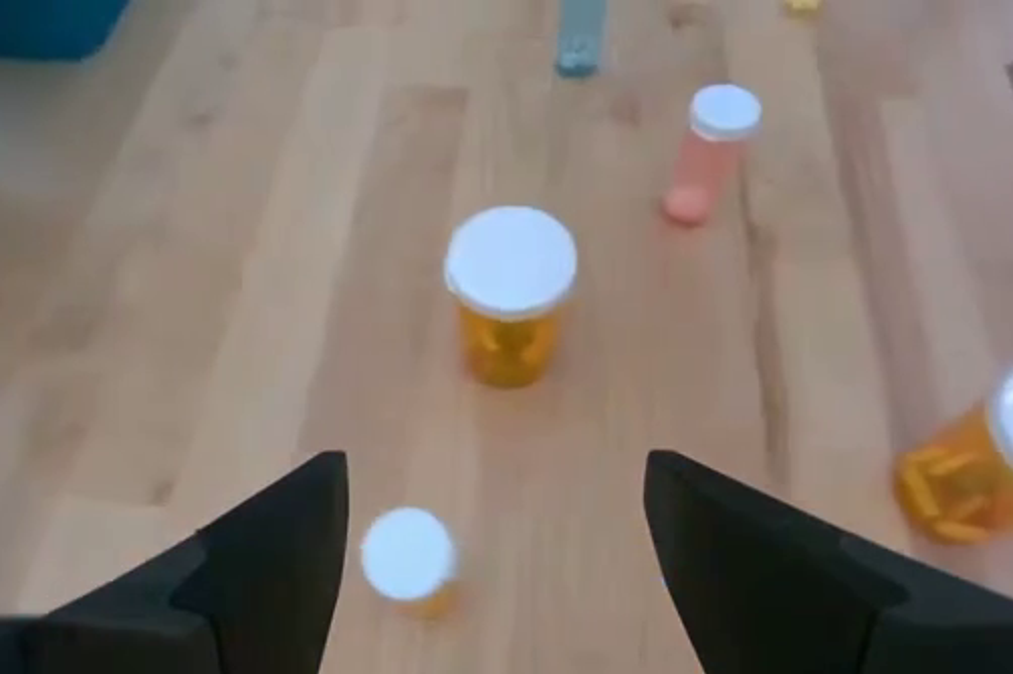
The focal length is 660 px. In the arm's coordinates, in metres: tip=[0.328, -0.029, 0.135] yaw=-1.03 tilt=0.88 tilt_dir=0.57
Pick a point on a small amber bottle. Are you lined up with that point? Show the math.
Small amber bottle: at (408, 559)
Where the gripper would land if lowered vertically: (487, 626)
Error right in the picture ≈ -0.023 m
Error up in the picture ≈ 0.008 m
Picture right, in the arm's axes = (cos(yaw), sin(yaw)) = (cos(-1.03), sin(-1.03)) = (0.515, -0.857)
Picture up, in the arm's axes = (-sin(yaw), cos(yaw)) = (0.857, 0.515)
Move = error right * picture right + error up * picture up = -0.023 * (0.515, -0.857) + 0.008 * (0.857, 0.515) = (-0.005, 0.024) m
Target = tip + move = (0.328, -0.029) + (-0.005, 0.024) = (0.323, -0.005) m
Length of the move = sqrt((-0.005)^2 + 0.024^2) = 0.025 m
Lined up (within 0.02 m)? 0.025 >= 0.02, so no
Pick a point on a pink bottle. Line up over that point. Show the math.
Pink bottle: at (703, 150)
Where the gripper would land if lowered vertically: (487, 626)
Error right in the picture ≈ 0.094 m
Error up in the picture ≈ 0.174 m
Picture right, in the arm's axes = (cos(yaw), sin(yaw)) = (cos(-1.03), sin(-1.03)) = (0.515, -0.857)
Picture up, in the arm's axes = (-sin(yaw), cos(yaw)) = (0.857, 0.515)
Move = error right * picture right + error up * picture up = 0.094 * (0.515, -0.857) + 0.174 * (0.857, 0.515) = (0.198, 0.009) m
Target = tip + move = (0.328, -0.029) + (0.198, 0.009) = (0.526, -0.020) m
Length of the move = sqrt(0.198^2 + 0.009^2) = 0.198 m
Already lined up (within 0.02 m)? 0.198 >= 0.02, so no
